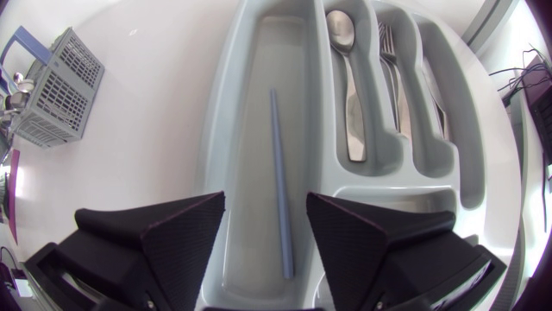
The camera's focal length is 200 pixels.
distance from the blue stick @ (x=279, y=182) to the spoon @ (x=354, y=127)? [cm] 8.8 centimetres
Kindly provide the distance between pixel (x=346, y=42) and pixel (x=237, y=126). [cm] 16.2 centimetres
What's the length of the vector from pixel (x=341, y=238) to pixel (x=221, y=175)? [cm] 10.3 centimetres
